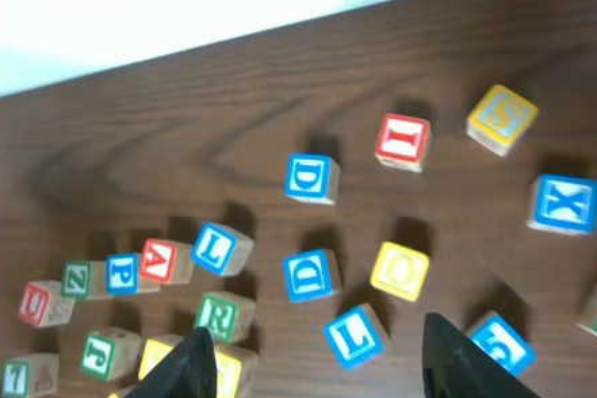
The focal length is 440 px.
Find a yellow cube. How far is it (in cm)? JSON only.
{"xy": [401, 266], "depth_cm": 27.6}
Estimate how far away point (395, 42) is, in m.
0.332
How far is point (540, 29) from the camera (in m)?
0.300
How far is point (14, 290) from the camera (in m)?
0.417
